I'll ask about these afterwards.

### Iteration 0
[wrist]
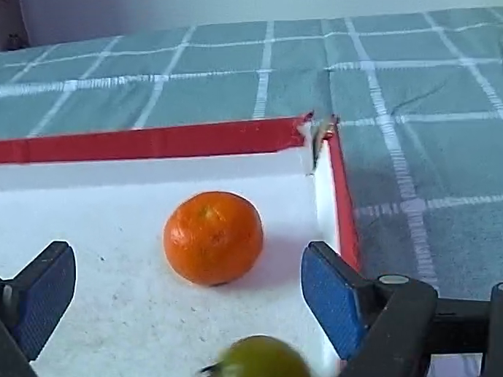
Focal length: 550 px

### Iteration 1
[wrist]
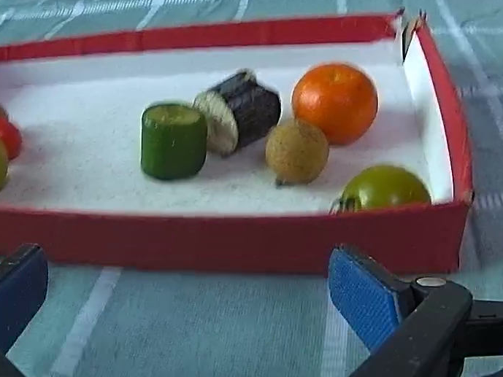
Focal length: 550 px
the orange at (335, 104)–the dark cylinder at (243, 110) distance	1.8 inches.
